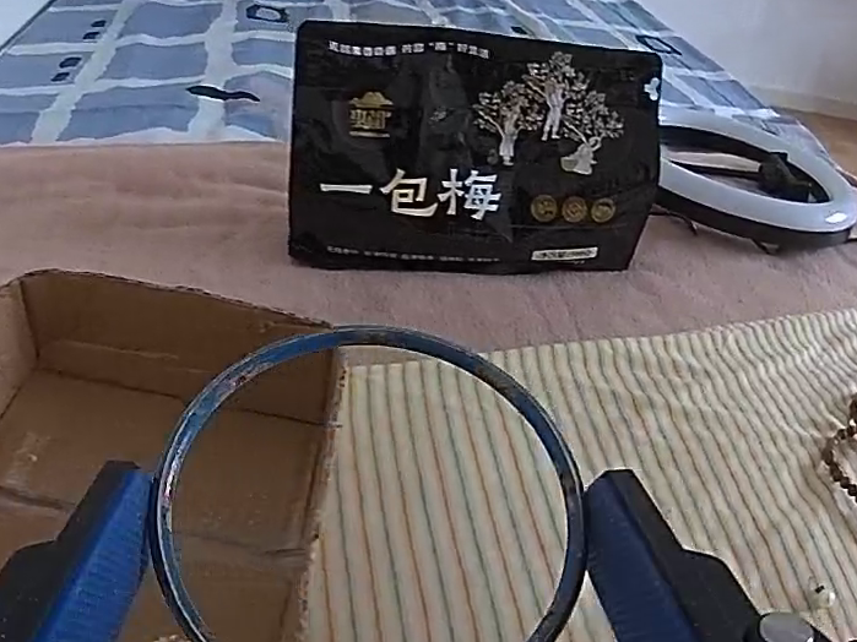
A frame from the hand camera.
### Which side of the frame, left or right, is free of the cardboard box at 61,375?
Right

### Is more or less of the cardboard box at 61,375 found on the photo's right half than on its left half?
Less

